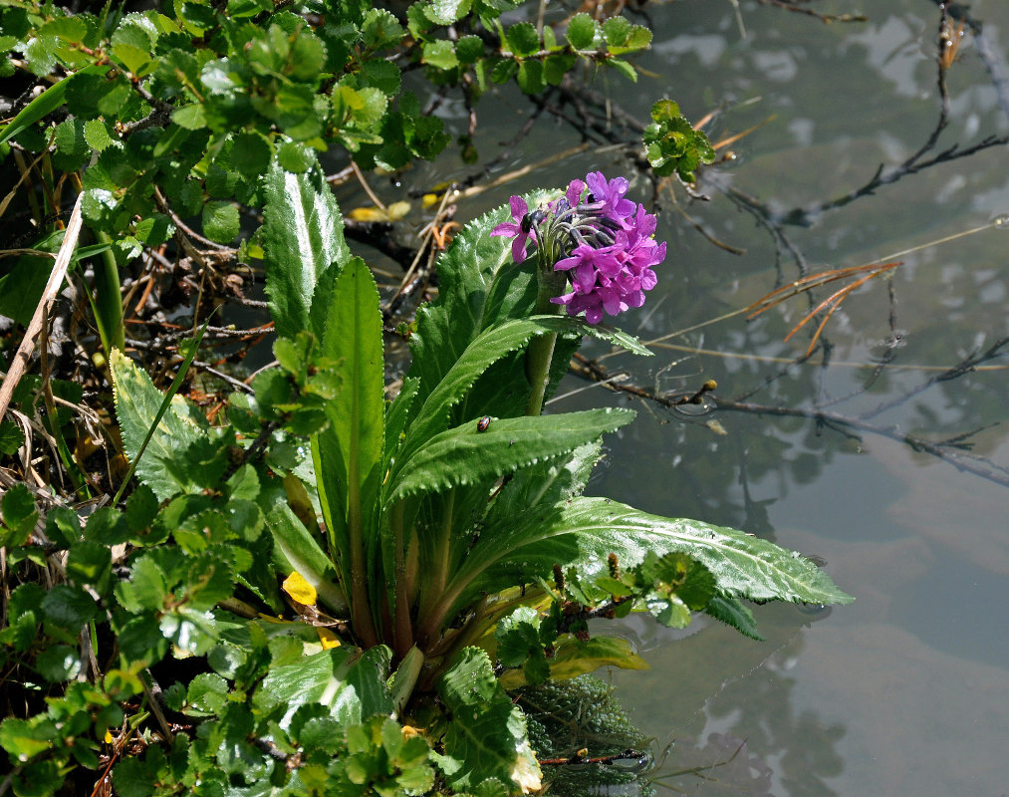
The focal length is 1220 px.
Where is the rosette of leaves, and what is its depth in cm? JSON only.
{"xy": [419, 491], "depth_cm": 42.4}
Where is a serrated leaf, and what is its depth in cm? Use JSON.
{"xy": [632, 543], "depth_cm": 41.4}
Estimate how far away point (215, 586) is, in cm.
33.3
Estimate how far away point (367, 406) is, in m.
0.420
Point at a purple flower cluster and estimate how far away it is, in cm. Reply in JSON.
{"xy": [592, 244], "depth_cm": 40.9}
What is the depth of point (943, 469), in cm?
55.6
